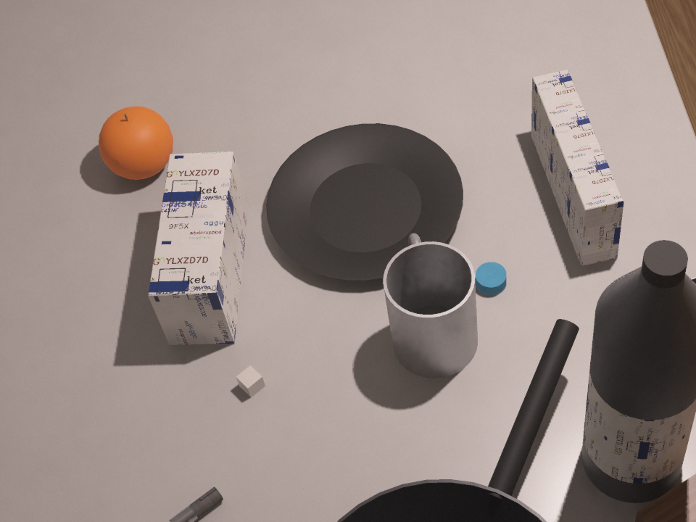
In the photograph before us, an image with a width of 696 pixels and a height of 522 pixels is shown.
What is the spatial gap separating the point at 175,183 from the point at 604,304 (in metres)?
0.49

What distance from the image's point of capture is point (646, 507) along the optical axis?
1040 mm

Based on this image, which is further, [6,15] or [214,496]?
[6,15]

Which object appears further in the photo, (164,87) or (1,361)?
(164,87)

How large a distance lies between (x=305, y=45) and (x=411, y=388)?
1.565 feet

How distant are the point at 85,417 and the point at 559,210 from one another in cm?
51.7

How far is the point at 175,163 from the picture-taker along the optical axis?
4.112 ft

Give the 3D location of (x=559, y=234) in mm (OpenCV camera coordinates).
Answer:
(214, -27, 1262)

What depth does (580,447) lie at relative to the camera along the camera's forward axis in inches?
44.32

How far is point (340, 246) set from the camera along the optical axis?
4.195 ft

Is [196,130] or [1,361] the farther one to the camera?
[196,130]

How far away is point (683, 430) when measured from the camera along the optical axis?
39.33 inches

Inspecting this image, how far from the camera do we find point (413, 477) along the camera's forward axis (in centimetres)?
112.7

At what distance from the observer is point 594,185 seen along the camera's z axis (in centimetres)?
117.6

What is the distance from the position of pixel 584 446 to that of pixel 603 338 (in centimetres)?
19.9

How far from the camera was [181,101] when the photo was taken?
142.6 cm

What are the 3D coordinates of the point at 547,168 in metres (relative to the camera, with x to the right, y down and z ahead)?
(0.206, -0.096, 1.294)
